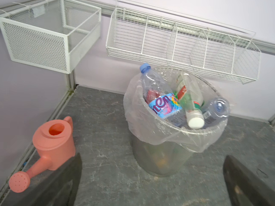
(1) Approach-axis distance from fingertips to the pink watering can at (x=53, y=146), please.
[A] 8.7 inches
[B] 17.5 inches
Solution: A
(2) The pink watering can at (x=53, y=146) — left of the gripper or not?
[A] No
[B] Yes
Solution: B
